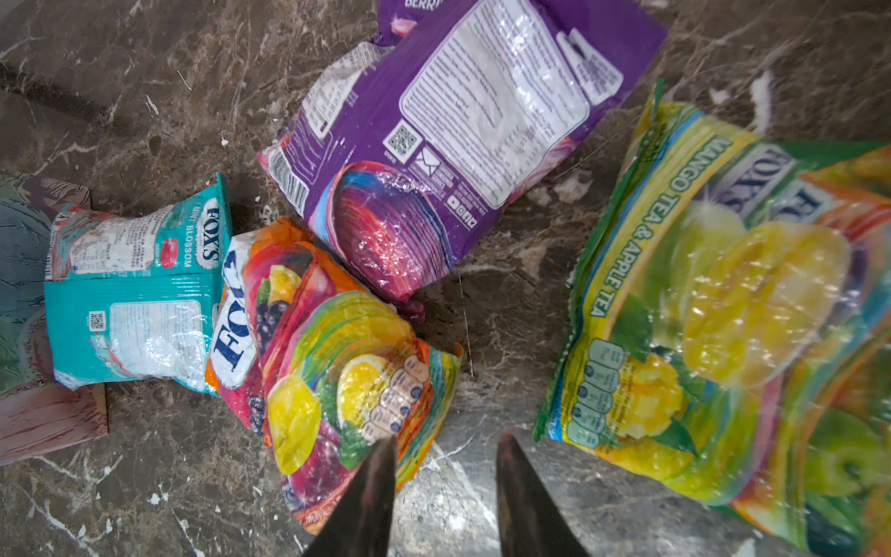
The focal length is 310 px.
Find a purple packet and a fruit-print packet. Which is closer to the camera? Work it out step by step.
Purple packet: pixel (434, 124), depth: about 12.6 cm
Fruit-print packet: pixel (722, 384), depth: about 10.2 cm
Compare the depths: 10.2 < 12.6
Closer: fruit-print packet
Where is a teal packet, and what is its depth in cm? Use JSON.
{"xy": [134, 279], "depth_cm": 19.6}
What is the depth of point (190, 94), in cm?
25.0
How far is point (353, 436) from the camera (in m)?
0.119
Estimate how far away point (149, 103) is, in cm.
26.8
